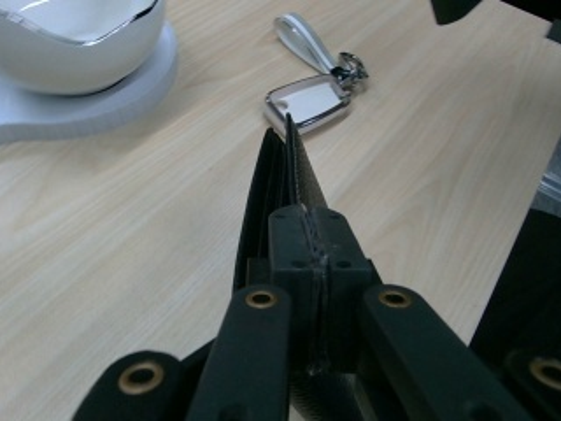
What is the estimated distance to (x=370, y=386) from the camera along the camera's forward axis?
7.2cm

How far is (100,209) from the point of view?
23.0 centimetres

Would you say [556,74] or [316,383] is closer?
[316,383]

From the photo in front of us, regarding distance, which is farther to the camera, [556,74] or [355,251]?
[556,74]

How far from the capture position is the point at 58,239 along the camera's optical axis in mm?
216

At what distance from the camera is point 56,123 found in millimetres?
247

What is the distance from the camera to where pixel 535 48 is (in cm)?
38.8

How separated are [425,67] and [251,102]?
0.557 ft

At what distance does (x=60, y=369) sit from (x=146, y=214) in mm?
93

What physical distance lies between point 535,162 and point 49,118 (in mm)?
354

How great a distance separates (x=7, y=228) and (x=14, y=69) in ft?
0.301

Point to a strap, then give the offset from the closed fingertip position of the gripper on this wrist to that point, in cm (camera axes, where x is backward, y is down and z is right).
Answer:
(305, 41), offset (-21.0, -15.2, 1.4)

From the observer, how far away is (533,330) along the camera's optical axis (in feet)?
0.781

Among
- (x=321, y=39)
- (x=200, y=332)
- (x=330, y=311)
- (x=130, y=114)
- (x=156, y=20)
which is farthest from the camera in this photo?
(x=321, y=39)

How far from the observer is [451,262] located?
0.239 meters

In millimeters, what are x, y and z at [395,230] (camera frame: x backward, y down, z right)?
(-247, 13, 74)

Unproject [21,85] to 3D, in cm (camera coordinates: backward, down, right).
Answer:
(-22.9, -7.7, -15.9)

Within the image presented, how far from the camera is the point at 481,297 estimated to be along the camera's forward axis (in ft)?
0.746
